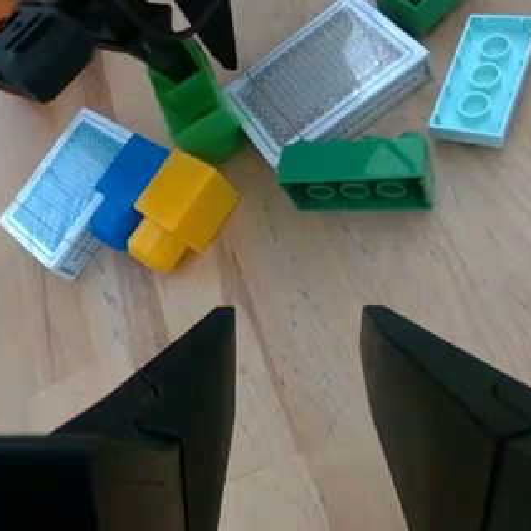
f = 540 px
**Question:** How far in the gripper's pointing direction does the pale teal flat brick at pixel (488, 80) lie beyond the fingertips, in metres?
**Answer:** 0.155 metres or so.

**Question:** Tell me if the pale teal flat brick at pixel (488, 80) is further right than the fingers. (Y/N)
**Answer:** Y

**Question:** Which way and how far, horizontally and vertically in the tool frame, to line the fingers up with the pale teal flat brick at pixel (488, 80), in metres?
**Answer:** Move 0.099 metres right and 0.036 metres up.

